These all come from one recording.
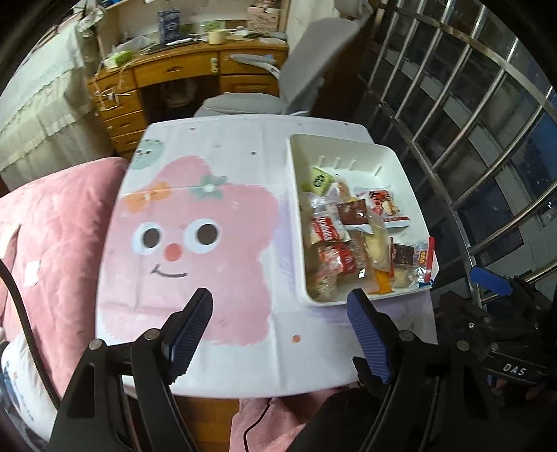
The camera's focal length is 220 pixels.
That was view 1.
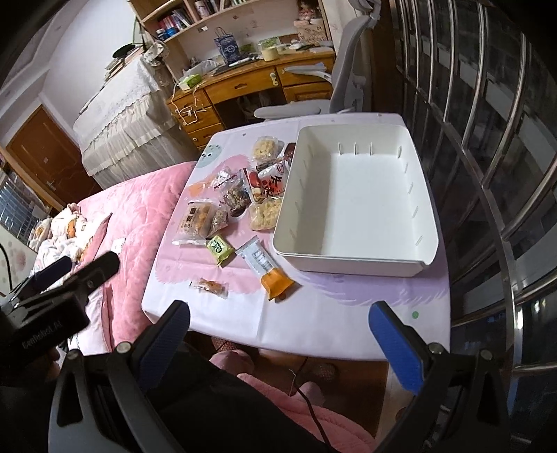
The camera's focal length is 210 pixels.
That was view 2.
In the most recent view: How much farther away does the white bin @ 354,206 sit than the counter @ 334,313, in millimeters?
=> 79 millimeters
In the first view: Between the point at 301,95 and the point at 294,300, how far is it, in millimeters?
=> 624 millimeters
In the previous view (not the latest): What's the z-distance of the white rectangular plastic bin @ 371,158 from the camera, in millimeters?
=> 452 millimeters
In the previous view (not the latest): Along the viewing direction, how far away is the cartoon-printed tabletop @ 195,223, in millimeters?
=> 384 millimeters
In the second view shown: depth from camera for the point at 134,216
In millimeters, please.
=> 879 millimeters
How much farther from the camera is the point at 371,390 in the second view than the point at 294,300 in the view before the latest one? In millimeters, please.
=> 377 millimeters
